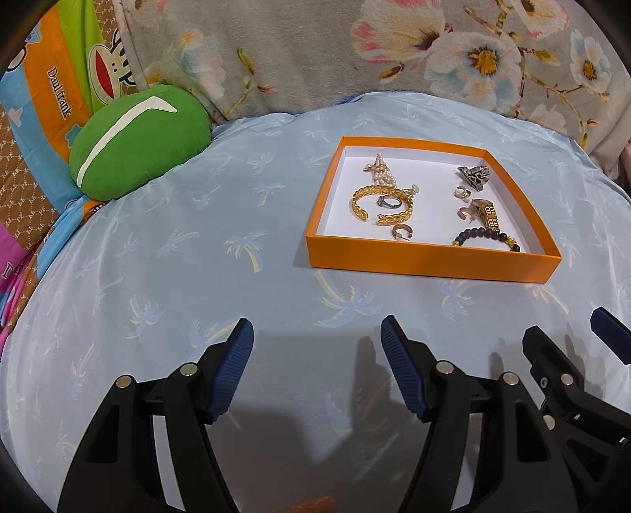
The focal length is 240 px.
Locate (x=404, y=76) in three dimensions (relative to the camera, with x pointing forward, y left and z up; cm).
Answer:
(35.4, -17.2, 34.9)

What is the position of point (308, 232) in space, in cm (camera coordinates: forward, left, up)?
(16.3, 0.5, 1.6)

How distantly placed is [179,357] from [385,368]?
13.2 cm

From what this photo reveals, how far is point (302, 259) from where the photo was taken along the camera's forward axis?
0.188 metres

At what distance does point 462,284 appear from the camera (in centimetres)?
15.2

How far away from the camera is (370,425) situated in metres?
0.099

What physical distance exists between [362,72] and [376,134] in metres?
0.166

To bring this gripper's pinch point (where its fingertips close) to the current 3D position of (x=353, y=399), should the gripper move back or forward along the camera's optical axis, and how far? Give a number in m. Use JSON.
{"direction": "back", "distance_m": 0.020}

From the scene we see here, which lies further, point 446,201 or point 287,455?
point 446,201

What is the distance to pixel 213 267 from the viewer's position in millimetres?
194

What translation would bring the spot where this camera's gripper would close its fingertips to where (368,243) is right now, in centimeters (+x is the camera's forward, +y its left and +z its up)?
(2.1, -3.4, 4.3)

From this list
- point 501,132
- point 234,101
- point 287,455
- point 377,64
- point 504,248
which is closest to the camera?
point 287,455

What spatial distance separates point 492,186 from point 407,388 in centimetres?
28.3

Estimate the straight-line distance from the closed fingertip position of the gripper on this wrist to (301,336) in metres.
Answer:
0.021

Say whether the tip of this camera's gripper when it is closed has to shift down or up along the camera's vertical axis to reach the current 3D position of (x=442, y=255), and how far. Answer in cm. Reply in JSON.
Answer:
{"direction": "up", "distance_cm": 3.5}

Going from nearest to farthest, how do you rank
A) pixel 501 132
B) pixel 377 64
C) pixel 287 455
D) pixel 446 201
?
pixel 287 455, pixel 446 201, pixel 501 132, pixel 377 64

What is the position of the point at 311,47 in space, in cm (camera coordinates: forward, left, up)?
(33.2, 0.8, 39.5)

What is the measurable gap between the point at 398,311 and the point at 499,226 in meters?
0.150

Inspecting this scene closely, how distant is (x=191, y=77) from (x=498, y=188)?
2.017 feet

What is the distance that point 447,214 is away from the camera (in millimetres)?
208

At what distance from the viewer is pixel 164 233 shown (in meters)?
0.242

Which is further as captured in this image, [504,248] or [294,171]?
[294,171]

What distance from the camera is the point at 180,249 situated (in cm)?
21.7

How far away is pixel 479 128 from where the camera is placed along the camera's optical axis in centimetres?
30.2

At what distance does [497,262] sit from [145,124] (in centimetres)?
59.4

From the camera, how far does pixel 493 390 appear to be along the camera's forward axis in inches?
2.34

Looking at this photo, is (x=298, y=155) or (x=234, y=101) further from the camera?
(x=234, y=101)
